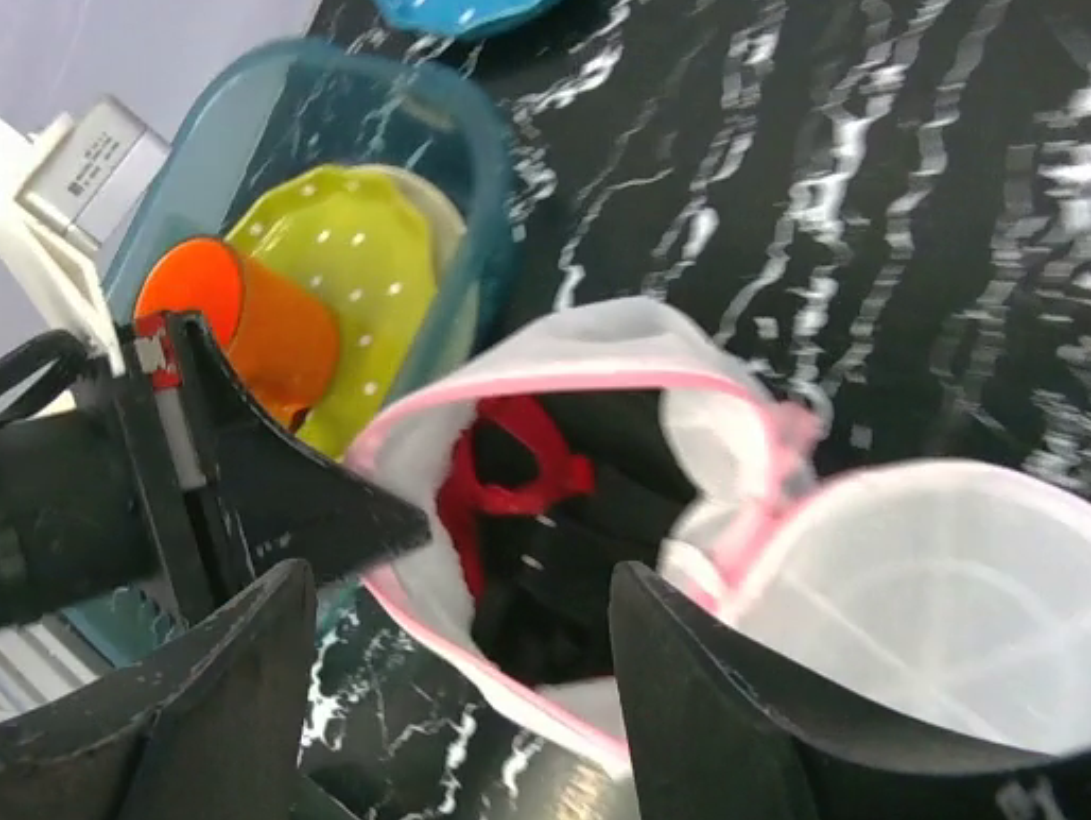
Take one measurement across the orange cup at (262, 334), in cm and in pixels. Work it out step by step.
Real span ~ 11.4 cm
Edge pixels: (162, 259), (329, 384)
Span in the image = sqrt((329 - 162)**2 + (384 - 259)**2) = 209 px
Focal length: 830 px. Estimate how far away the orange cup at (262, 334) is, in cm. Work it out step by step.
Distance from the camera = focal length * real span / span in the image = 830 * 11.4 / 209 = 45.3 cm
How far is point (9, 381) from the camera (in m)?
0.228
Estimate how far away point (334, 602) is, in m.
0.490
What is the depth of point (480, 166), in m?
0.393
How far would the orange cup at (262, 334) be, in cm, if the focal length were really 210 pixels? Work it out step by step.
Distance from the camera = focal length * real span / span in the image = 210 * 11.4 / 209 = 11.5 cm
